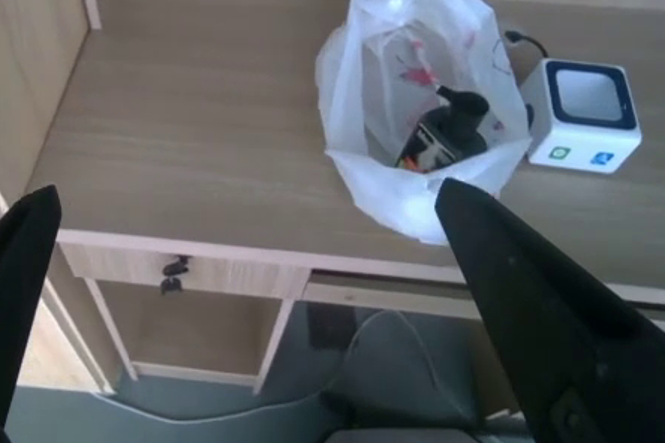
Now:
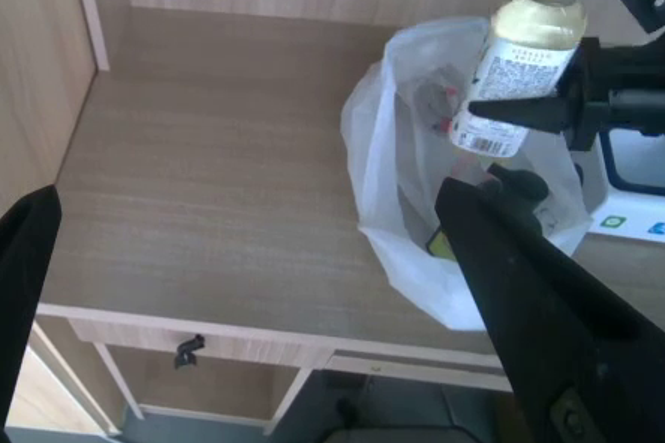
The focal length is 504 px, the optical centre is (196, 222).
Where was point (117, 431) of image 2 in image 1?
[112, 391]
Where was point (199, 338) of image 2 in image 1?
[183, 261]
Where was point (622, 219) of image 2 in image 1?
[567, 150]
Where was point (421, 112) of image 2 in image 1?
[390, 63]
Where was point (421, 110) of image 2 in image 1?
[390, 61]
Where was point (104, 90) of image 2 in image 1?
[96, 46]
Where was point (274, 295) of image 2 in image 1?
[251, 218]
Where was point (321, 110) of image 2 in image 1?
[297, 62]
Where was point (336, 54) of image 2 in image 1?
[313, 14]
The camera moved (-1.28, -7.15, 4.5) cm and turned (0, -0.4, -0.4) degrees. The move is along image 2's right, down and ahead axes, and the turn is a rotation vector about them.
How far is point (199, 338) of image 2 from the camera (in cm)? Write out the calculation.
Same point in image 1: (183, 261)
Lens distortion: small
Without the rotation = (183, 261) rotated by (0, 0.4, 0.4) degrees = (186, 261)
Shift in y = 261 - 338 = -77 px
Pixels from centre = 261 - 222 = 39 px
Depth = (focal length · move down - pixels from centre · move ahead) / shift = (504 · (-7.15) - 39 · 4.5) / (-77) = (-3603.6 - 175.5) / (-77) = -3779.1 / (-77) = 49.1 cm
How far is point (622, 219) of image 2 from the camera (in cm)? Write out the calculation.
Same point in image 1: (567, 150)
Lens distortion: small
Without the rotation = (567, 150) rotated by (0, 0.4, 0.4) degrees = (573, 152)
Shift in y = 152 - 219 = -67 px
Pixels from centre = 152 - 222 = -70 px
Depth = (focal length · move down - pixels from centre · move ahead) / shift = (504 · (-7.15) - (-70) · 4.5) / (-67) = (-3603.6 - (-315)) / (-67) = -3288.6 / (-67) = 49.1 cm
